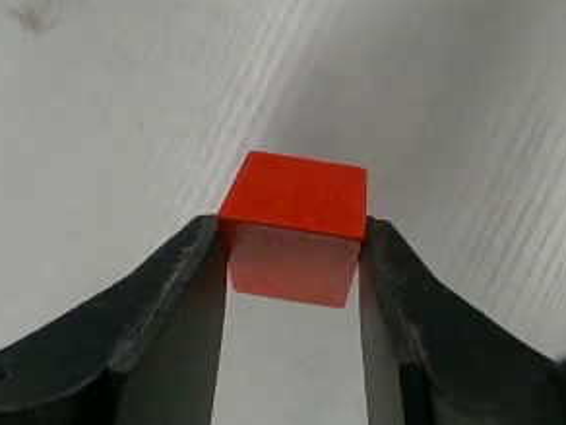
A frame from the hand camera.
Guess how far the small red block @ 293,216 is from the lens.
about 0.133 m

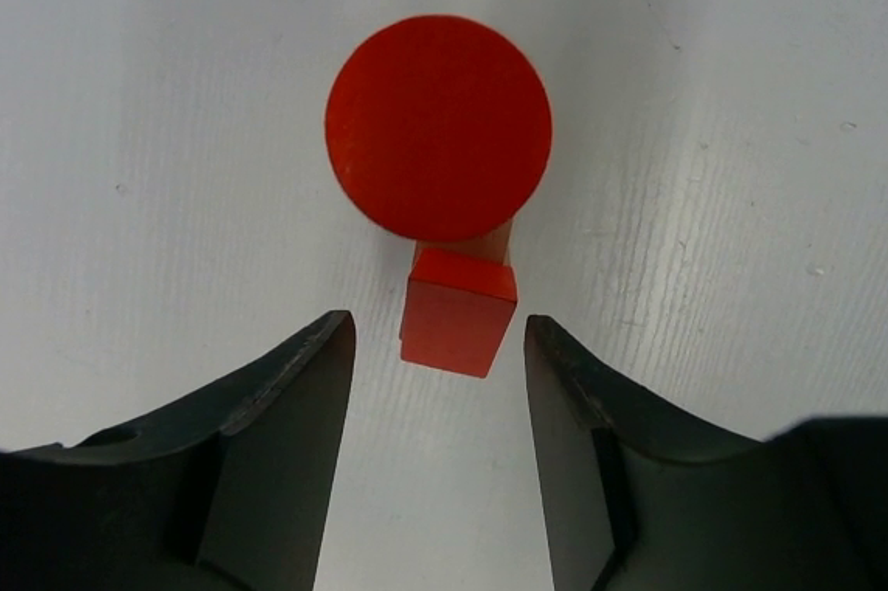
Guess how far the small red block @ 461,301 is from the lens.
about 0.140 m

